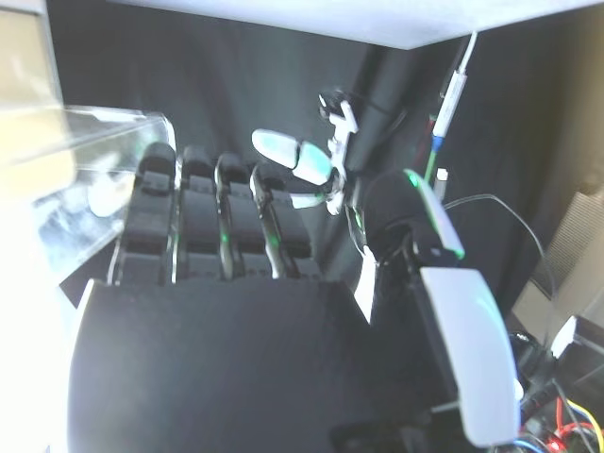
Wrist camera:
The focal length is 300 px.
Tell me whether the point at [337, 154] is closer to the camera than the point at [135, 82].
Yes.
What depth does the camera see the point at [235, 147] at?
Approximately 71.7 centimetres.
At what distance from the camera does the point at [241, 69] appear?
Approximately 63.9 centimetres.
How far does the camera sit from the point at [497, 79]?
Approximately 71.9 centimetres.
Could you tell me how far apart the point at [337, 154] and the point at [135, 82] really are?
Approximately 51.3 centimetres.
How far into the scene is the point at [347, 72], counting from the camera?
Approximately 65.5 centimetres.
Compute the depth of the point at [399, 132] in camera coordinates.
Approximately 73.3 centimetres.
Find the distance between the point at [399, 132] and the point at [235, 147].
Approximately 40.1 centimetres.
